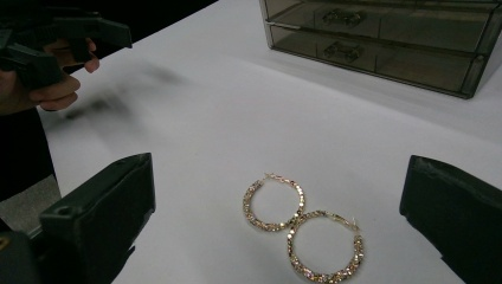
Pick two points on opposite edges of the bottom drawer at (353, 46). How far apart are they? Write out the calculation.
Real size ≈ 22.1 cm
Opposite edges: (269, 26), (478, 78)
Apparent size = √((478 − 269)² + (78 − 26)²) = 215 px
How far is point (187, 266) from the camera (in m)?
0.164
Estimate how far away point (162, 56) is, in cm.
44.2
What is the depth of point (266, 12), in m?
0.315
